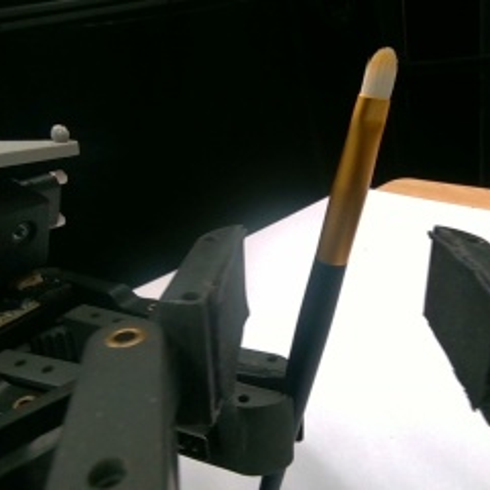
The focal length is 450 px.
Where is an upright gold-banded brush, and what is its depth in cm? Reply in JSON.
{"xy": [337, 225], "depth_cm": 9.5}
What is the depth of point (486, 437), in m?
0.238
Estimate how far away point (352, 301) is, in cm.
38.5
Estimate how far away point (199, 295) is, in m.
0.074
